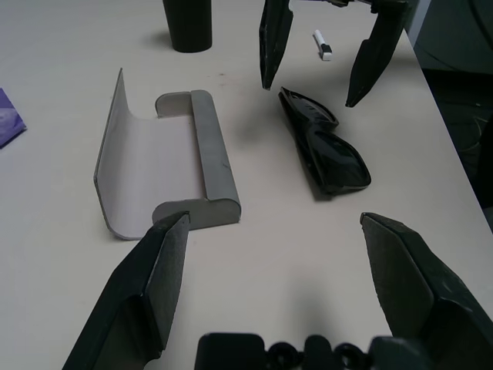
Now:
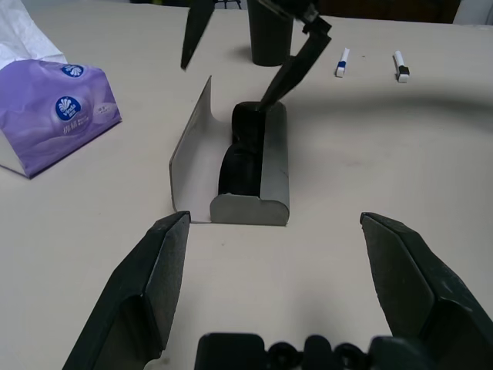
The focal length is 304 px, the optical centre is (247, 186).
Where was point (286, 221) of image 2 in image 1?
[238, 218]
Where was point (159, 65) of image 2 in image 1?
[64, 59]
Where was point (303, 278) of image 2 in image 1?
[264, 278]
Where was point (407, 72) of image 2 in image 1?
[330, 50]
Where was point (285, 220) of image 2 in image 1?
[237, 217]
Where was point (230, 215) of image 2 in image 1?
hidden
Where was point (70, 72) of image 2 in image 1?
out of view
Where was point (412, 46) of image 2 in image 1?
[329, 24]
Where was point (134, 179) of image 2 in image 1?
[53, 196]
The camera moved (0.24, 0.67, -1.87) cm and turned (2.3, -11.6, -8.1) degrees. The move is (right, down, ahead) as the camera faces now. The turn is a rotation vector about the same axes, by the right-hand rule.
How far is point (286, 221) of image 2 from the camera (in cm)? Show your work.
Same point in image 1: (238, 218)
Lens distortion: small
Without the rotation = (238, 218) rotated by (-2.3, 11.6, 8.1) degrees = (295, 234)
Disparity in y = 234 - 221 = 13 px
Pixels from centre = 234 - 186 = 48 px
Depth = (focal length × move down - pixels from centre × move ahead) / disparity = (304 × 0.67 - 48 × (-1.87)) / 13 = (203.68 - (-89.76)) / 13 = 293.44 / 13 = 22.6 cm
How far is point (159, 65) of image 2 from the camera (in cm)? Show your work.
Same point in image 1: (64, 59)
Lens distortion: small
Without the rotation = (64, 59) rotated by (-2.3, 11.6, 8.1) degrees = (158, 65)
Disparity in x = 158 - 159 = -1 px, too small to triangulate
Depth by eye ≈ 49.7 cm
